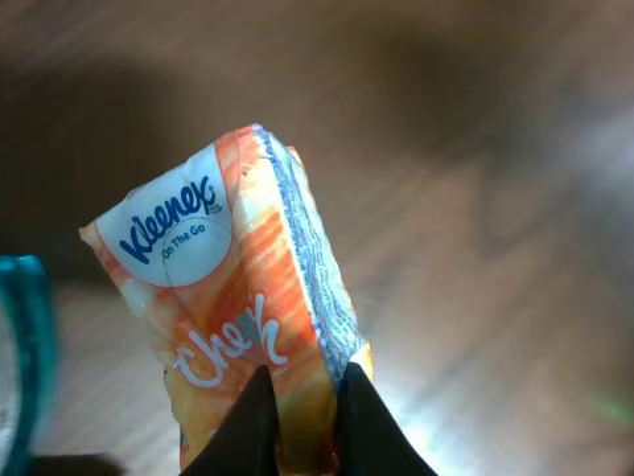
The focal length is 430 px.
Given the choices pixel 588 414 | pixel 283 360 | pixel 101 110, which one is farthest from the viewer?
pixel 588 414

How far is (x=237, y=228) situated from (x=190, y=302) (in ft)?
0.073

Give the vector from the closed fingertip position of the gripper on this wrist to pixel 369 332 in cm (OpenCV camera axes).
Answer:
(3.0, 1.1, 11.0)

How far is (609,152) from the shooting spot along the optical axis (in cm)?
25.8

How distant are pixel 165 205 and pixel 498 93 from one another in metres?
0.201

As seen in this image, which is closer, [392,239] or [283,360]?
[283,360]

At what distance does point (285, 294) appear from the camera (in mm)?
81

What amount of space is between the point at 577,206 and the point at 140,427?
252 millimetres

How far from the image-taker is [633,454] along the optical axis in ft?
0.844

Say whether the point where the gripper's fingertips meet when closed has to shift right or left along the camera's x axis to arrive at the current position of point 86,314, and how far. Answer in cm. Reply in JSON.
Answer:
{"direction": "left", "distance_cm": 8.6}

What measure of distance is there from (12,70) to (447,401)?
24.1cm

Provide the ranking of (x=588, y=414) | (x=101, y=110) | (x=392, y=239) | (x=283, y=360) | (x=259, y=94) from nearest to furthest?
(x=283, y=360)
(x=101, y=110)
(x=259, y=94)
(x=392, y=239)
(x=588, y=414)

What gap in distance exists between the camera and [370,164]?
206 mm

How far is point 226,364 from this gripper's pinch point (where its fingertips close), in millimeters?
16

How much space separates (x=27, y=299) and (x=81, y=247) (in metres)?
0.027

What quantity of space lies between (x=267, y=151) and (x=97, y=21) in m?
0.128

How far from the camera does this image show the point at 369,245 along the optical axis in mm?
205

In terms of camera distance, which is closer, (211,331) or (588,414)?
(211,331)

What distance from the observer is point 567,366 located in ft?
0.799

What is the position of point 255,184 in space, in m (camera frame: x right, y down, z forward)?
(-0.013, -0.011, 0.088)

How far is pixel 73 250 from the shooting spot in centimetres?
16.4

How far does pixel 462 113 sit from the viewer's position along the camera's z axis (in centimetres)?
22.4

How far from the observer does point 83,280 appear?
0.542ft

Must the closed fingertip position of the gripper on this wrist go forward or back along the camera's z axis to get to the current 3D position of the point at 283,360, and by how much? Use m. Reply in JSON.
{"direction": "back", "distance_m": 0.017}

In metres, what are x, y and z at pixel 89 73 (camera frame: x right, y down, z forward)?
(-0.091, -0.066, 0.166)

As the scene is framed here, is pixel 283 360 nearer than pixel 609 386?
Yes

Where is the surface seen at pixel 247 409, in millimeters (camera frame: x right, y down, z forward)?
(-12, 29, 73)
